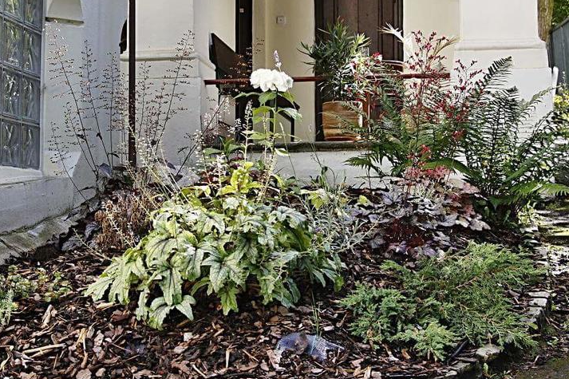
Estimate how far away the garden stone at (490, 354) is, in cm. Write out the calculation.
Endpoints: (476, 357), (501, 346)
Physical size ≈ 11.0 cm
Apparent size = sqrt((501 - 476)^2 + (357 - 346)^2) = 27 px
Focal length ≈ 720 px
Distance from the camera = focal length * physical size / apparent size = 720 * 11.0 / 27 = 293.3 cm
